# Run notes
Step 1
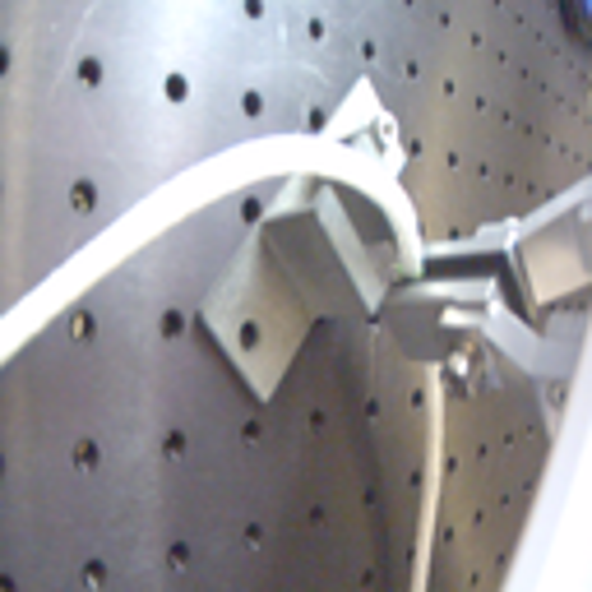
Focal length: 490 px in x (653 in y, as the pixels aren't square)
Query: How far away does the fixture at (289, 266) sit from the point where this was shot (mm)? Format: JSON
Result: {"estimate_mm": 139}
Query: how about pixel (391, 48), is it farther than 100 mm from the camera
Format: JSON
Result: {"estimate": true}
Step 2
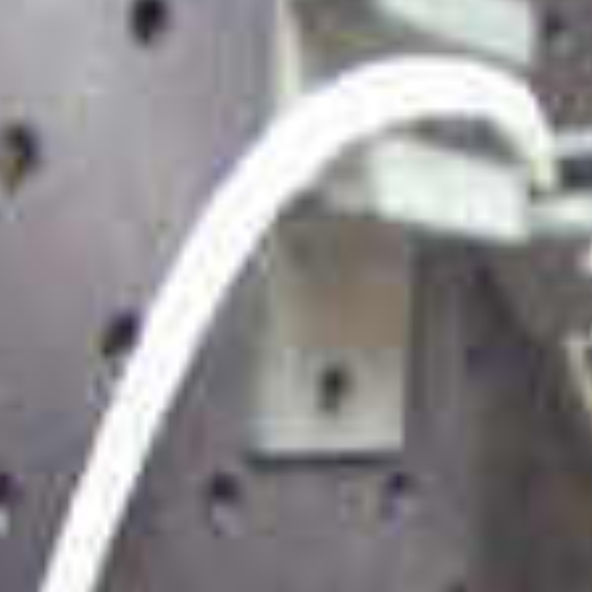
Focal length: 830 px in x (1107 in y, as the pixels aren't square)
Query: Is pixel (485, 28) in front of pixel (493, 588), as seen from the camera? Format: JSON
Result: {"estimate": true}
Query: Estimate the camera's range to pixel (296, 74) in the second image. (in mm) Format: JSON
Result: {"estimate_mm": 121}
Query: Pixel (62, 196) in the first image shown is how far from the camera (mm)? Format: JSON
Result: {"estimate_mm": 106}
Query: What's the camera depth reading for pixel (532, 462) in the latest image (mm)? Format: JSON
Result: {"estimate_mm": 160}
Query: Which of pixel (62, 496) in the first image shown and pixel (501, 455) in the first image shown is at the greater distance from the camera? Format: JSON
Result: {"estimate": "pixel (501, 455) in the first image shown"}
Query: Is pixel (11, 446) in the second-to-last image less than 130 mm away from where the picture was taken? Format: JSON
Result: {"estimate": true}
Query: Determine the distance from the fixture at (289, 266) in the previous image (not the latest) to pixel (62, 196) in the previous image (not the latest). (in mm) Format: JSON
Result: {"estimate_mm": 64}
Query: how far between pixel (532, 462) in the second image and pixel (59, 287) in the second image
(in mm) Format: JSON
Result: {"estimate_mm": 98}
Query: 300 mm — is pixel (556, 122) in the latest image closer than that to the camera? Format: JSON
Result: {"estimate": true}
